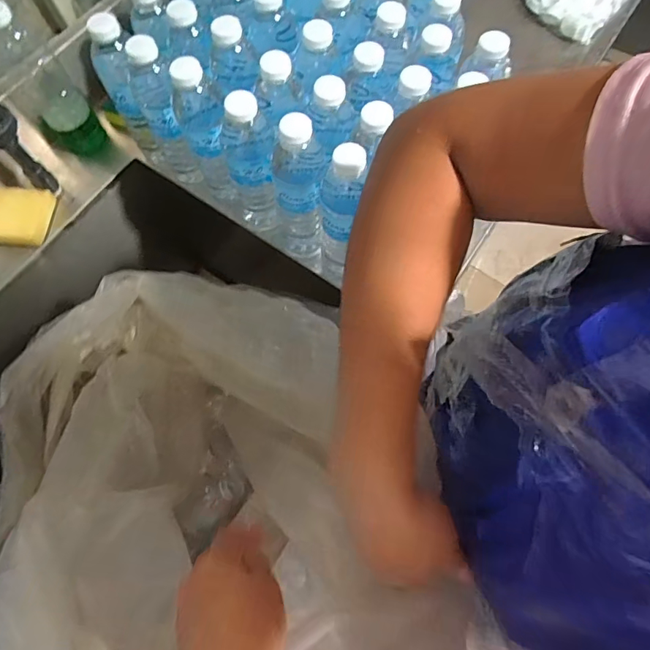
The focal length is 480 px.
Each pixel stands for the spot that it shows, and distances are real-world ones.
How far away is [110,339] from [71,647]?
1.129 ft

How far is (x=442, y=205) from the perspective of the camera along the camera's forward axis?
0.278 metres

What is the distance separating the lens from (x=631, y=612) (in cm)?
22.1

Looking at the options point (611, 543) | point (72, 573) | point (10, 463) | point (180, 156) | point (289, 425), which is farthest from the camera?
point (180, 156)

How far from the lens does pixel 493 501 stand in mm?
303

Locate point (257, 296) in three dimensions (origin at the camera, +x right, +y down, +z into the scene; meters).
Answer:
(-0.073, -0.032, 0.514)

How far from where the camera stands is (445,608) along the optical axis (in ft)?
1.087

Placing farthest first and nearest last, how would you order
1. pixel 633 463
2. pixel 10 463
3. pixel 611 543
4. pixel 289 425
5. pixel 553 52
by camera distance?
1. pixel 553 52
2. pixel 10 463
3. pixel 289 425
4. pixel 611 543
5. pixel 633 463

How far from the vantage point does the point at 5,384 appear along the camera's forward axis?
559 mm

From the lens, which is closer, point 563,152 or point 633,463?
point 633,463

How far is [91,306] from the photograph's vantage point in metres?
0.559

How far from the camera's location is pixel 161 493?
465 millimetres

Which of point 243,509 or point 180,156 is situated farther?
point 180,156

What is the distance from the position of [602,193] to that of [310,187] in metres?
0.327

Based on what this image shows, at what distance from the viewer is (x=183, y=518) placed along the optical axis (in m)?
0.539

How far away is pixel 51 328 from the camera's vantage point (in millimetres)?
560

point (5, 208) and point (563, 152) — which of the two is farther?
point (5, 208)

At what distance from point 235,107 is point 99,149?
1.167ft

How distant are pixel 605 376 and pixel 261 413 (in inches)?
14.23

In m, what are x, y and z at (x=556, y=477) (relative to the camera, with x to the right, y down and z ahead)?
(0.123, 0.080, 0.257)

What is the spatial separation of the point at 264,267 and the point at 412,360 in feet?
2.596

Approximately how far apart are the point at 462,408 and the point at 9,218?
24.25 inches

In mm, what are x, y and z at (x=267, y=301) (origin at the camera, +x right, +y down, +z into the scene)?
(-61, -26, 507)
